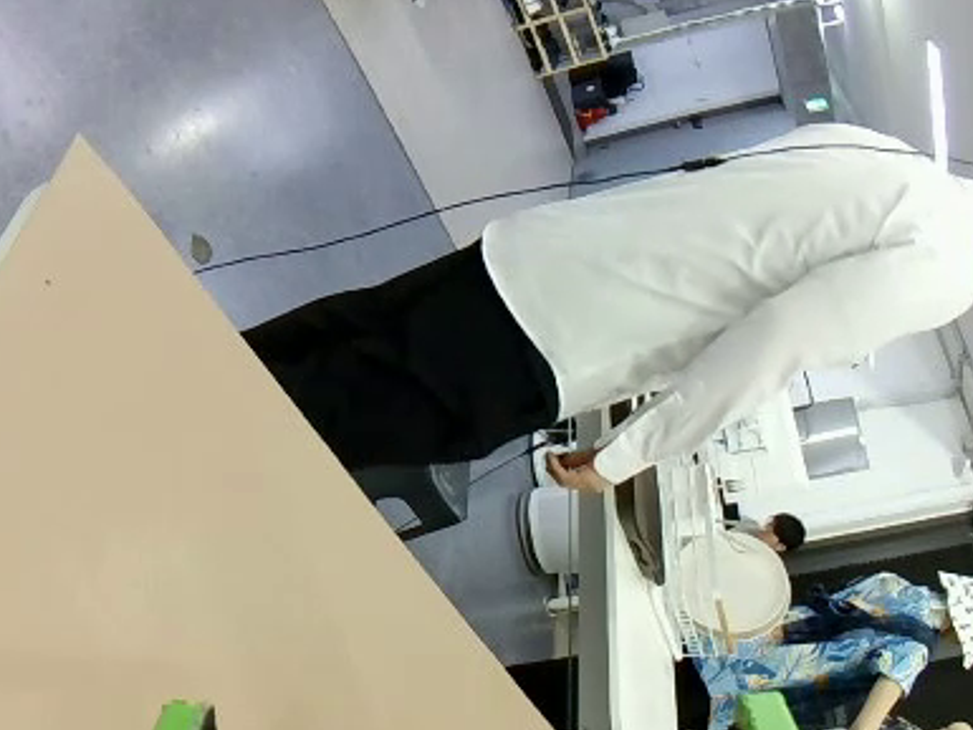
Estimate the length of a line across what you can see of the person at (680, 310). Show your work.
Real size ~ 34.1 cm
Edges: (633, 182), (723, 423)
Apparent size = sqrt((723 - 633)**2 + (423 - 182)**2) = 257 px
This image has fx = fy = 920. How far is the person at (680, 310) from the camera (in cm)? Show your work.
Depth = focal length * real size / apparent size = 920 * 34.1 / 257 = 122.1 cm
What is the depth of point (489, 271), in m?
1.21
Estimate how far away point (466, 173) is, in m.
3.93
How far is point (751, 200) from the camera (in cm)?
109.1
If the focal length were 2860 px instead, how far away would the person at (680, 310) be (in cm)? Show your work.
Depth = focal length * real size / apparent size = 2860 * 34.1 / 257 = 379.5 cm
